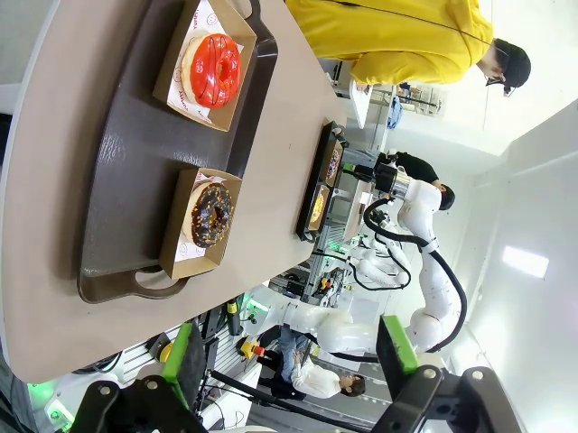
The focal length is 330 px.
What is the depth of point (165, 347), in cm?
69.9
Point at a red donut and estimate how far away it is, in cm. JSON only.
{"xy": [211, 59], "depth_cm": 33.0}
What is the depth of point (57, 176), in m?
0.235
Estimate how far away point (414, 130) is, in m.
4.291
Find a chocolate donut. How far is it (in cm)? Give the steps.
Location: (208, 221)
Opposite edges: (201, 246), (216, 183)
Apparent size = √((216 − 201)² + (246 − 183)²) = 65 px
Real size ≈ 8.9 cm
Depth = focal length × real size ÷ apparent size = 330 × 8.9 ÷ 65 = 45.2 cm
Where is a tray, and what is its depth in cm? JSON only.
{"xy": [149, 142], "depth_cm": 33.3}
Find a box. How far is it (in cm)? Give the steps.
Location: (200, 265)
Opposite edges: (187, 276), (212, 169)
Apparent size = √((212 − 187)² + (276 − 169)²) = 110 px
Real size ≈ 15.1 cm
Depth = focal length × real size ÷ apparent size = 330 × 15.1 ÷ 110 = 45.3 cm
